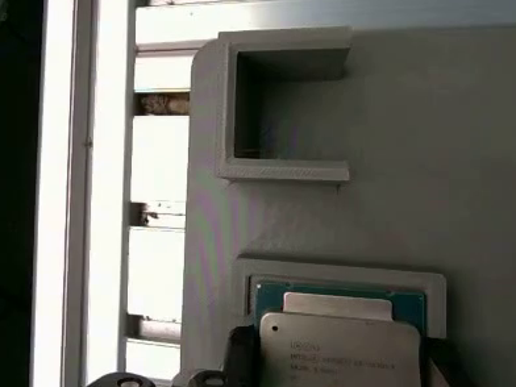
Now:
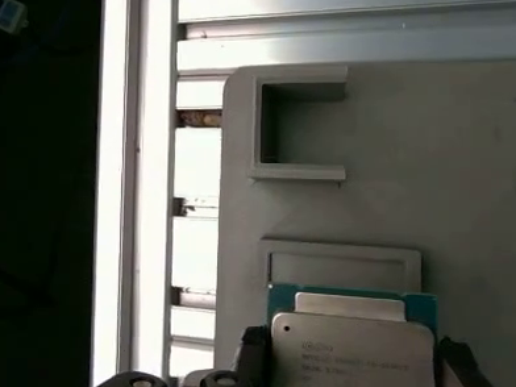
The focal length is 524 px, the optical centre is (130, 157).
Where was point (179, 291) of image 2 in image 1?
[138, 319]
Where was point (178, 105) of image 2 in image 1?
[137, 88]
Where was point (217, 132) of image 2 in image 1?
[185, 120]
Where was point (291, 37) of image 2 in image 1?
[279, 1]
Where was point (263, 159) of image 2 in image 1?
[241, 153]
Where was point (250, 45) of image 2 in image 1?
[227, 11]
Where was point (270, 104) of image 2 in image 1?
[250, 83]
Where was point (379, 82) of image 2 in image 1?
[390, 55]
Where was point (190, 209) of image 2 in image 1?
[152, 217]
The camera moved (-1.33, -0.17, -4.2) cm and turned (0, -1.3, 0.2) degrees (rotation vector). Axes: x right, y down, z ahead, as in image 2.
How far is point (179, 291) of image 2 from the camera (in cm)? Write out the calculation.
Same point in image 1: (138, 319)
Lens distortion: small
With the camera's turn undone = (138, 319) rotated by (0, 1.3, -0.2) degrees = (150, 319)
Parallax in x = 150 - 179 = -29 px
Pixels from centre = 150 - 130 = 20 px
Depth = (focal length · move right - pixels from centre · move ahead) / parallax = (524 · (-1.33) - 20 · (-4.2)) / (-29) = (-696.92 - (-84)) / (-29) = -612.92 / (-29) = 21.1 cm
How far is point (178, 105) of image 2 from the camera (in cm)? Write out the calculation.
Same point in image 1: (137, 88)
Lens distortion: small
With the camera's turn undone = (137, 88) rotated by (0, 1.3, -0.2) degrees = (149, 88)
Parallax in x = 149 - 178 = -29 px
Pixels from centre = 149 - 130 = 19 px
Depth = (focal length · move right - pixels from centre · move ahead) / parallax = (524 · (-1.33) - 19 · (-4.2)) / (-29) = (-696.92 - (-79.8)) / (-29) = -617.12 / (-29) = 21.3 cm
